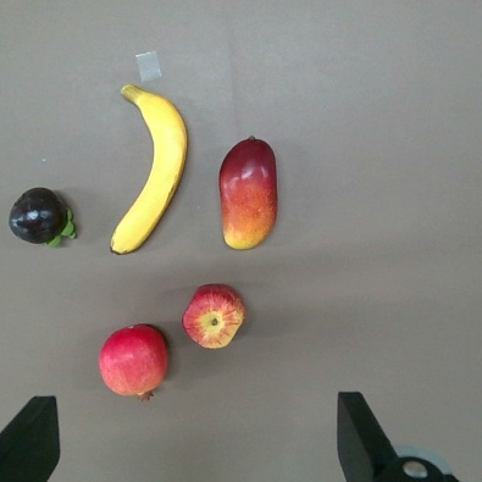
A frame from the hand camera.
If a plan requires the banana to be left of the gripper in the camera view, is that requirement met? yes
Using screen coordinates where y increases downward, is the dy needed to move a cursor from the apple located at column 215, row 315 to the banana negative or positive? negative
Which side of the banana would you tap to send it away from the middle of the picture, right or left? right
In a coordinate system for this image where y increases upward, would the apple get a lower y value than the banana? yes
